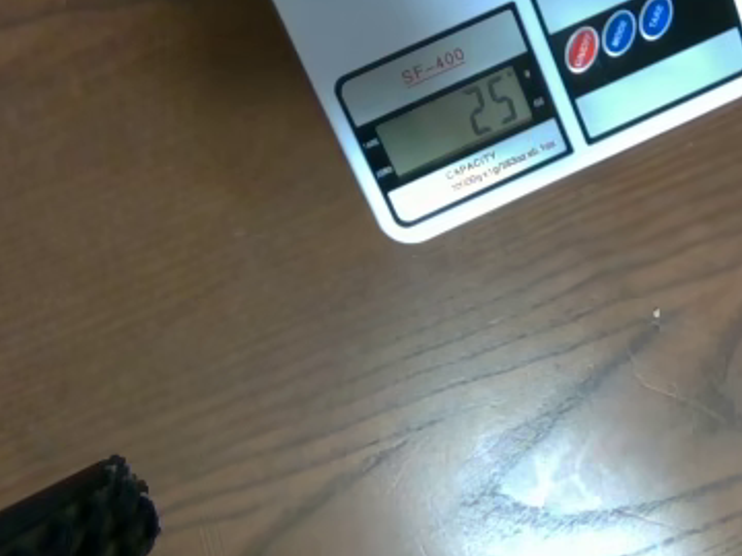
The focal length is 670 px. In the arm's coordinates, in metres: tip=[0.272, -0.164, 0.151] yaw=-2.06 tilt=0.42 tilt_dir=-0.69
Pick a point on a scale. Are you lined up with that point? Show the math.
Scale: pixel (518, 33)
Spot straight below the gripper: (426, 345)
Gap right in the picture ≈ 0.029 m
Gap up in the picture ≈ 0.109 m
Picture right, in the arm's axes = (cos(yaw), sin(yaw)) = (cos(-2.06), sin(-2.06)) = (-0.470, -0.883)
Picture up, in the arm's axes = (-sin(yaw), cos(yaw)) = (0.883, -0.470)
Move = gap right × picture right + gap up × picture up = 0.029 × (-0.470, -0.883) + 0.109 × (0.883, -0.470) = (0.083, -0.077) m
Goal = tip + move = (0.272, -0.164) + (0.083, -0.077) = (0.355, -0.241) m
Distance to move = √(0.083² + (-0.077)²) = 0.113 m
Lined up (within 0.02 m)? 0.113 ≥ 0.02, so no
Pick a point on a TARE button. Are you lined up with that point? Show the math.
TARE button: pixel (656, 15)
Spot straight below the gripper: (426, 345)
Gap right in the picture ≈ 0.078 m
Gap up in the picture ≈ 0.118 m
Picture right, in the arm's axes = (cos(yaw), sin(yaw)) = (cos(-2.06), sin(-2.06)) = (-0.470, -0.883)
Picture up, in the arm's axes = (-sin(yaw), cos(yaw)) = (0.883, -0.470)
Move = gap right × picture right + gap up × picture up = 0.078 × (-0.470, -0.883) + 0.118 × (0.883, -0.470) = (0.068, -0.124) m
Goal = tip + move = (0.272, -0.164) + (0.068, -0.124) = (0.340, -0.288) m
Distance to move = √(0.068² + (-0.124)²) = 0.141 m
Lined up (within 0.02 m)? 0.141 ≥ 0.02, so no
